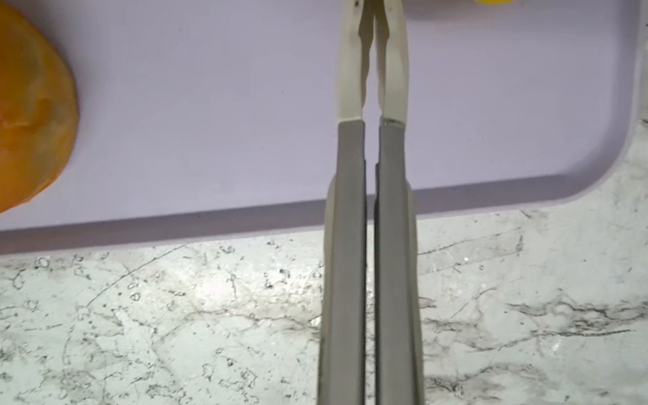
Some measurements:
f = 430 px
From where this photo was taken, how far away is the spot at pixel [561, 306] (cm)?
About 21.8 cm from the camera.

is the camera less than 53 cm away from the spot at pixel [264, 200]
Yes

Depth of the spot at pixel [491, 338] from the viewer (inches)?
Looks like 9.0 in.

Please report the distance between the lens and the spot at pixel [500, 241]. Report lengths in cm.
21.1 cm from the camera.

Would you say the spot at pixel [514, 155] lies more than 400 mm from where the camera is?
No

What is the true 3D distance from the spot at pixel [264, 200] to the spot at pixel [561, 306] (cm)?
roughly 16.6 cm

